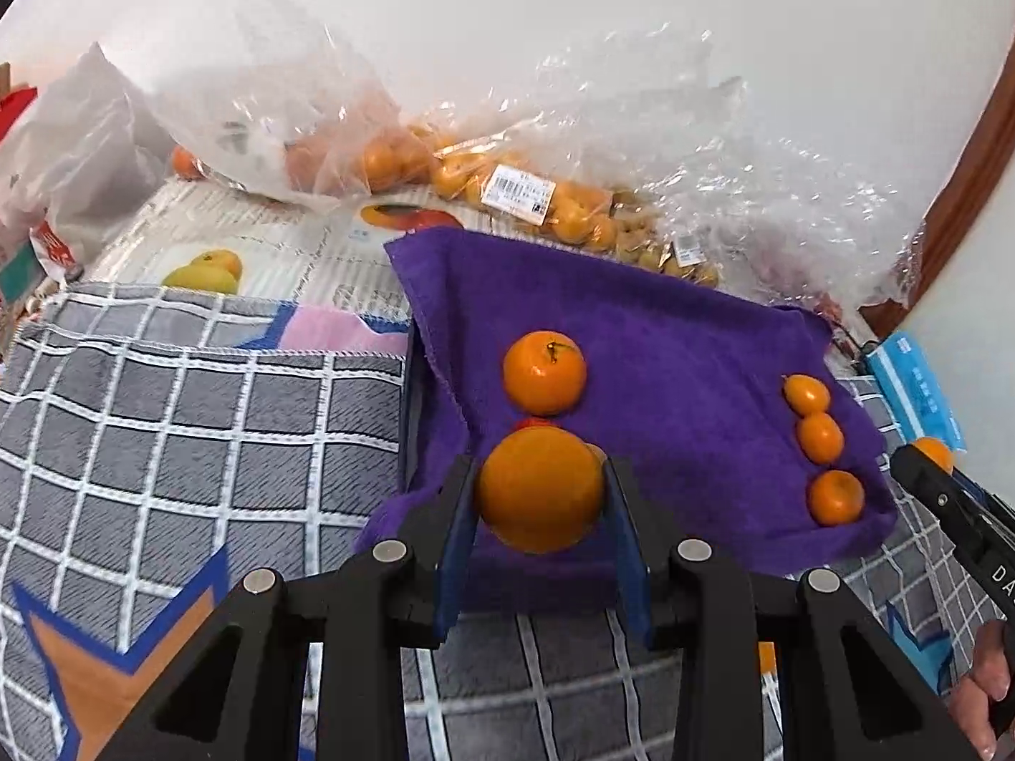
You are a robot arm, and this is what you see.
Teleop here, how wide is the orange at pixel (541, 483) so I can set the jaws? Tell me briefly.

About 3.3 cm, judging by the image.

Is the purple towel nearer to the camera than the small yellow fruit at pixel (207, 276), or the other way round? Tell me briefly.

The nearer one is the small yellow fruit.

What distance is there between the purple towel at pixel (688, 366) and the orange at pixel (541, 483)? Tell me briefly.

The distance is about 22.5 cm.

